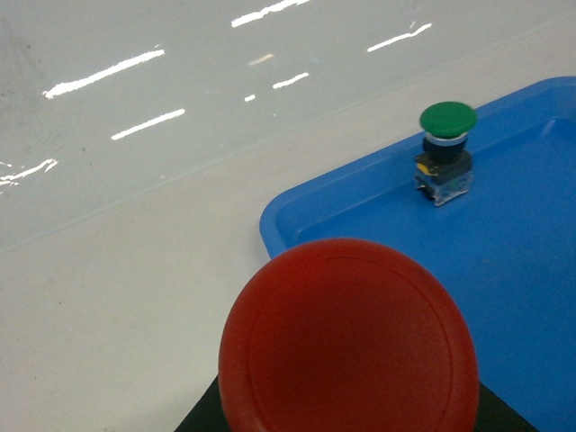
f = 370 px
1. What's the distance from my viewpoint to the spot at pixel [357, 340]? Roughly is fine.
6cm.
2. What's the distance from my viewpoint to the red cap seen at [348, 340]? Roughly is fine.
6cm.
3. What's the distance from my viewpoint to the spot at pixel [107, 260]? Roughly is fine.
36cm.
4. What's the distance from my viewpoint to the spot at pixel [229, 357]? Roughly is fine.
7cm.
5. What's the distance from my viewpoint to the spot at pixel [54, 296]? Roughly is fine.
34cm.
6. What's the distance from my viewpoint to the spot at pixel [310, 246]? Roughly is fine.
7cm.
